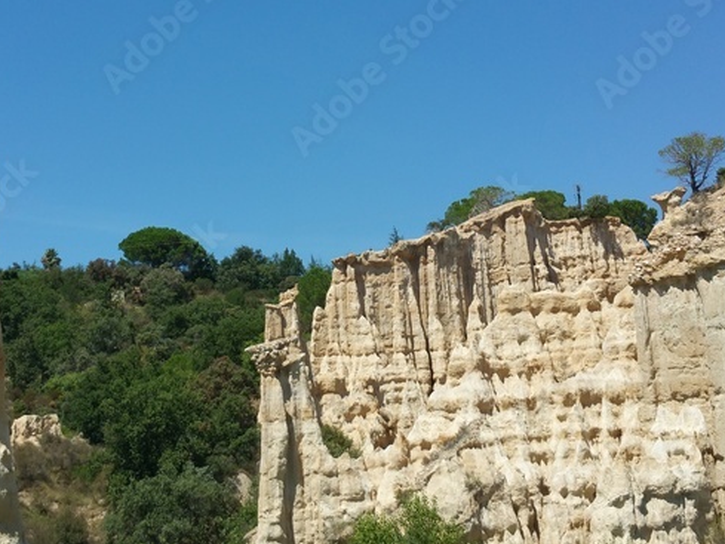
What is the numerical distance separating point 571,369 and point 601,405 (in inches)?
62.6

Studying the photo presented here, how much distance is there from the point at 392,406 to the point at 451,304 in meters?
3.31

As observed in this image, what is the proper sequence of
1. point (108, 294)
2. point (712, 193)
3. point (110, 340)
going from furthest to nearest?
1. point (108, 294)
2. point (110, 340)
3. point (712, 193)

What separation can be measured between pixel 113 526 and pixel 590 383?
53.9 feet

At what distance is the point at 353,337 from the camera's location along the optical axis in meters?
31.0

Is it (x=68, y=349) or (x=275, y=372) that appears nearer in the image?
(x=275, y=372)

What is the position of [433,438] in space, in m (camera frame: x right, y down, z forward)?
(1.72, 4.07, 27.27)

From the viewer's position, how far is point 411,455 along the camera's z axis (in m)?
27.8

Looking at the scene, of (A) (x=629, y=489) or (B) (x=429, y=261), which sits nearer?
(A) (x=629, y=489)

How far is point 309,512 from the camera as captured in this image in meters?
27.1

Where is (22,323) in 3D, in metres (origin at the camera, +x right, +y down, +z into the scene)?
(-18.48, 2.85, 58.54)

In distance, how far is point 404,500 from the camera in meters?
24.8

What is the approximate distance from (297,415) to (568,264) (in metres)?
9.01

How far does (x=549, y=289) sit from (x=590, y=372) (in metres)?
3.07

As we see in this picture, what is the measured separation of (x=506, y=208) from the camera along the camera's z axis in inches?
1194

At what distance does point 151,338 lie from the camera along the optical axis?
56527 mm

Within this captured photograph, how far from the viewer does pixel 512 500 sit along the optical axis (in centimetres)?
2473

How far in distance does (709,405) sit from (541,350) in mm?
4666

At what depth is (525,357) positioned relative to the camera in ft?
87.1

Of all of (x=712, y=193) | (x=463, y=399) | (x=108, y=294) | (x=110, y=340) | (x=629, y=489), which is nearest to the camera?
(x=629, y=489)

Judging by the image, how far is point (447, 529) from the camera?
2245 centimetres

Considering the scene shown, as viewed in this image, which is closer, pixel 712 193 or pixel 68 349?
pixel 712 193

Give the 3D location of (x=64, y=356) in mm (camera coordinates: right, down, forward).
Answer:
(-14806, 4218, 53646)
